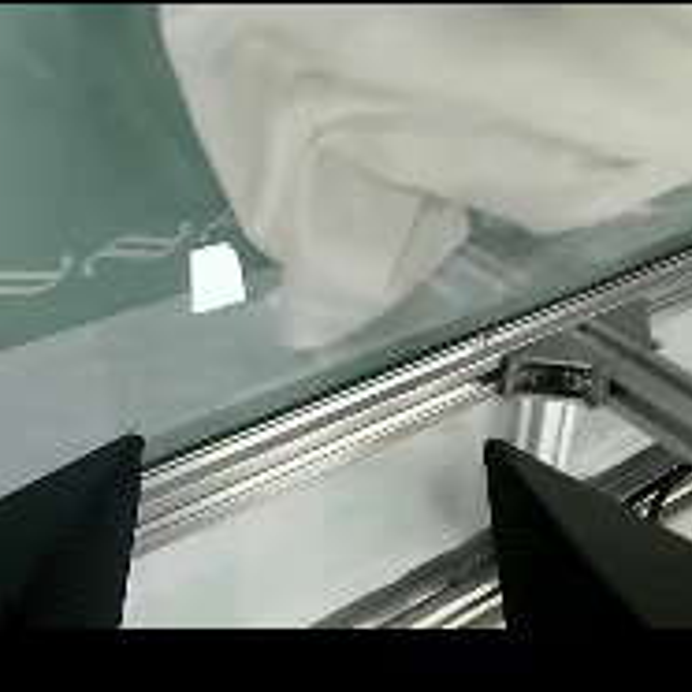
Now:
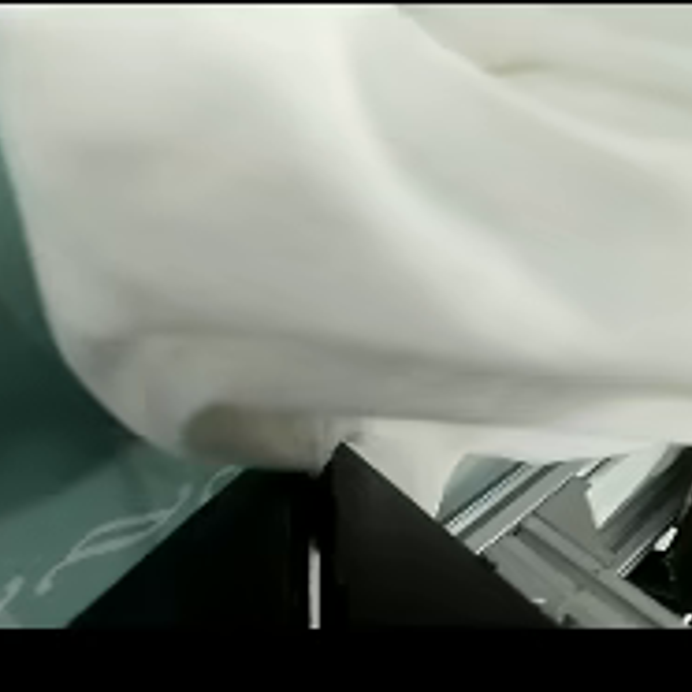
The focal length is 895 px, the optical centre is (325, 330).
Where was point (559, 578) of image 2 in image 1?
[605, 354]
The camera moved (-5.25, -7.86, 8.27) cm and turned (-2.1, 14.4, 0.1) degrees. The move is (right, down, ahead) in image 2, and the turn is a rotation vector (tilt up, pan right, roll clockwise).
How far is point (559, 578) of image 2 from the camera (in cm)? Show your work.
Match in image 1: (605, 354)
Lens distortion: small
Corrected for the turn = (605, 354) rotated by (2.1, -14.4, -0.1) degrees = (371, 320)
Shift in y = 320 − 578 = -258 px
Pixels from centre = 320 − 330 = -10 px
Depth = (focal length × move down − pixels from centre × move ahead) ÷ shift = (895 × (-7.86) − (-10) × 8.27) ÷ (-258) = (-7034.7 − (-82.7)) ÷ (-258) = -6952 ÷ (-258) = 26.9 cm
